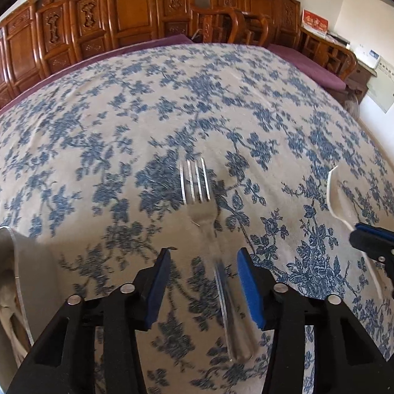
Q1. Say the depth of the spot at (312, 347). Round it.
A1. It's 4 inches away.

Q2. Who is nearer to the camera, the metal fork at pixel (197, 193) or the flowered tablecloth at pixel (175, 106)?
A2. The metal fork is closer.

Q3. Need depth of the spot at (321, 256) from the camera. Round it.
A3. That's 6 inches.

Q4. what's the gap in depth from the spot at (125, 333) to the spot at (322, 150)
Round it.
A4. It's 7 inches deeper.

